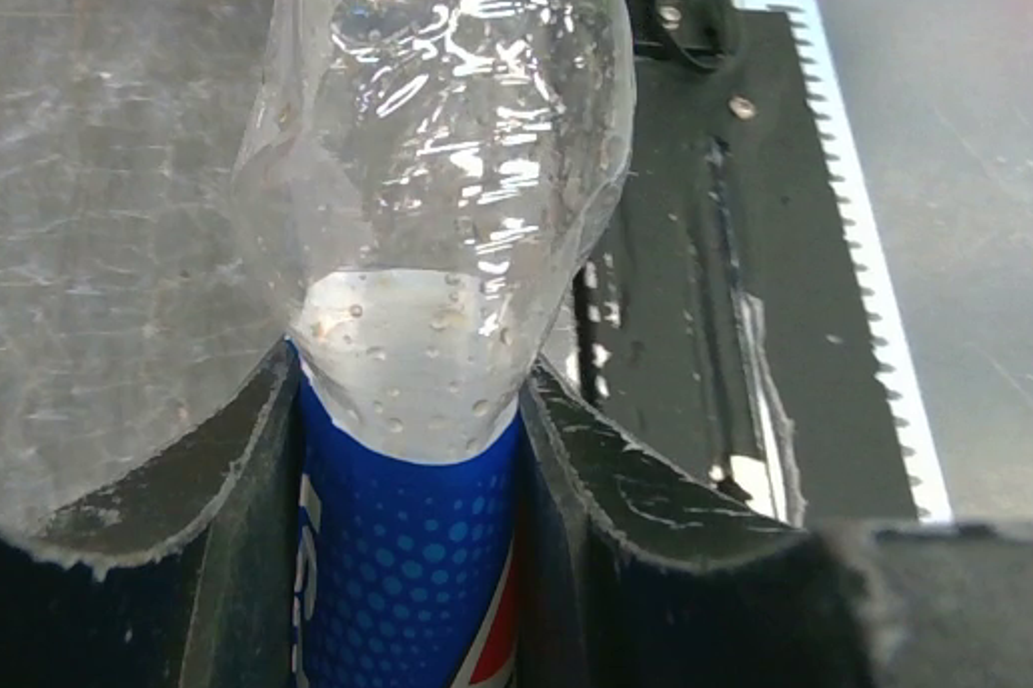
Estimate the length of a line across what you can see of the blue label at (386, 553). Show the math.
Actual span ≈ 2.6 cm
Edge pixels: (300, 551), (510, 558)
Apparent span = √((510 - 300)² + (558 - 551)²) = 210 px
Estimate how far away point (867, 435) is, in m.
0.319
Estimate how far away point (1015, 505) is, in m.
0.312
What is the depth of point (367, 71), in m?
0.087
